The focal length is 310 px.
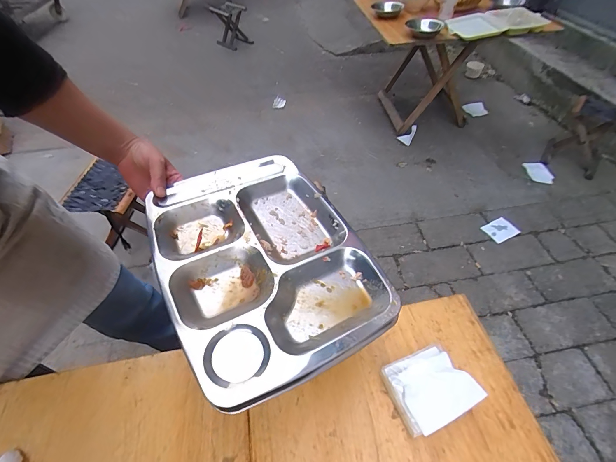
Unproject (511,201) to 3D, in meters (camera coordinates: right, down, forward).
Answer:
(0.925, -0.131, 1.383)

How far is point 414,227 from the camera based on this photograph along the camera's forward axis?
1277mm

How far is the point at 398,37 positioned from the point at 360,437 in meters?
1.589

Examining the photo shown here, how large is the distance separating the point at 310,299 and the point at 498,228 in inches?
47.14

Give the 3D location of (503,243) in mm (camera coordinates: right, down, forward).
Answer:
(797, 52, 1242)

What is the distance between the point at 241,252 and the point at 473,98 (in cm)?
209.0

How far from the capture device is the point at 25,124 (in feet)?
6.101

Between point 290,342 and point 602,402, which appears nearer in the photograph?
point 290,342

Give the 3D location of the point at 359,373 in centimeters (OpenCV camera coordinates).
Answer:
(7.8, 21.5, 46.0)

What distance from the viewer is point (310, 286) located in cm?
40.4

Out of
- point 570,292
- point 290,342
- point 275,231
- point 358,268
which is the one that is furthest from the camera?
point 570,292

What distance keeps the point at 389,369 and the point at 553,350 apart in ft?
2.929

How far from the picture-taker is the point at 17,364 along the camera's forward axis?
498mm

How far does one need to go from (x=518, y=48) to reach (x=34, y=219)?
2.479m

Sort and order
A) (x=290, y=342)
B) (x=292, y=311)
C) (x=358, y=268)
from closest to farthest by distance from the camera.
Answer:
(x=290, y=342), (x=292, y=311), (x=358, y=268)

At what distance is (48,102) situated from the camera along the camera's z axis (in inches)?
16.42

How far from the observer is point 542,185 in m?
1.495

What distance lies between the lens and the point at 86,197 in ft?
3.867

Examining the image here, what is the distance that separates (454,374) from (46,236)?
64.8 centimetres

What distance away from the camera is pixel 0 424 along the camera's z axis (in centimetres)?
44.8

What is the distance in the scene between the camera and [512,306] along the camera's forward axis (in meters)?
1.072

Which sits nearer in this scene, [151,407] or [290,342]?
[290,342]

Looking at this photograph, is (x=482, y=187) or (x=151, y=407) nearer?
(x=151, y=407)
